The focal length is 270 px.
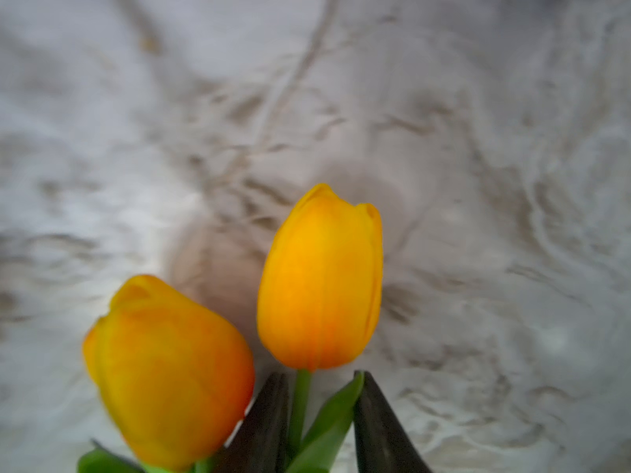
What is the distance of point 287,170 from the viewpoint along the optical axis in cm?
8.5

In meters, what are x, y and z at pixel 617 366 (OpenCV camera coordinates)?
(0.153, 0.061, 0.131)

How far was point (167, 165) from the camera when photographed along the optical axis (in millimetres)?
79

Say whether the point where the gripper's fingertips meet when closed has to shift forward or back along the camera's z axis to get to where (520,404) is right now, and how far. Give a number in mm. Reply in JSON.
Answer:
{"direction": "forward", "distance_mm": 27}

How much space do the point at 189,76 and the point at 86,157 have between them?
0.116 ft

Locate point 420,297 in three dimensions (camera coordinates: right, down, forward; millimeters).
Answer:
(41, 22, 103)

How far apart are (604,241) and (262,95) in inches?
6.09

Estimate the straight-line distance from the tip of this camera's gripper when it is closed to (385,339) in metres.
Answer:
0.028

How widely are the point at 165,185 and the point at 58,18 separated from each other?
0.044m

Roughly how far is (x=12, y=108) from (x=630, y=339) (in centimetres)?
25.5

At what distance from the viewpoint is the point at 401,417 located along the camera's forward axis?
0.363ft

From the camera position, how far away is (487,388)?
4.60 inches

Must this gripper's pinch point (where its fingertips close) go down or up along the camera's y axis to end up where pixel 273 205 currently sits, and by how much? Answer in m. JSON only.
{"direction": "up", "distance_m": 0.060}

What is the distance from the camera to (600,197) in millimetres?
110

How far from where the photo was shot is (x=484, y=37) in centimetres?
8.9

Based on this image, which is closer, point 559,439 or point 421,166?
point 421,166

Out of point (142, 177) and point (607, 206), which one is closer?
point (142, 177)

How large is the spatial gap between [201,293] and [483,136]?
0.366 feet

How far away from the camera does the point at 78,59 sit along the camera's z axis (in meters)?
0.071

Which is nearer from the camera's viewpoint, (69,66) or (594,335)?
(69,66)

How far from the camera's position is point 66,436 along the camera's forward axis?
0.087m

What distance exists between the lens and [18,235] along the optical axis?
75 mm

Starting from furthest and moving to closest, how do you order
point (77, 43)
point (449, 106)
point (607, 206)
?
point (607, 206), point (449, 106), point (77, 43)

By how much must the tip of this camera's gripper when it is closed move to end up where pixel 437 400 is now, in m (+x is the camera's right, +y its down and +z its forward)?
(0.049, 0.015, 0.017)

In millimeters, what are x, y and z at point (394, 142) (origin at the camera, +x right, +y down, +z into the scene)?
(27, -30, 90)

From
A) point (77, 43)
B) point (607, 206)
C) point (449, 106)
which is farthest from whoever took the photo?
point (607, 206)

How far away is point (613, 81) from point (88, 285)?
0.200 m
